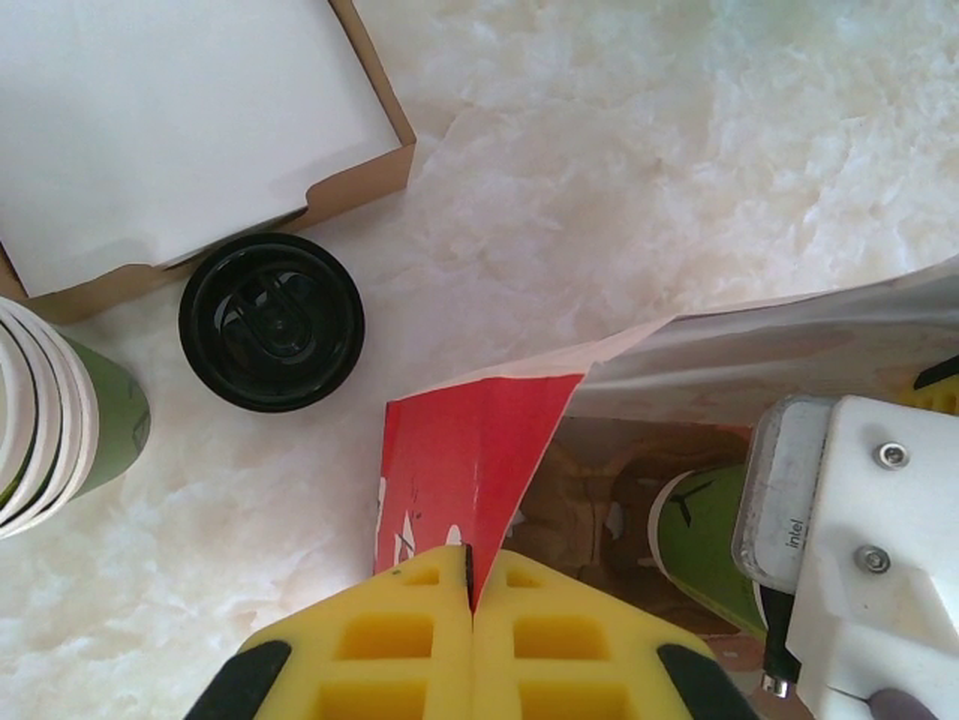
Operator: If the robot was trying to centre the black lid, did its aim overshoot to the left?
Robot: no
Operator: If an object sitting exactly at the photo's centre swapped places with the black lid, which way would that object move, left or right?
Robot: left
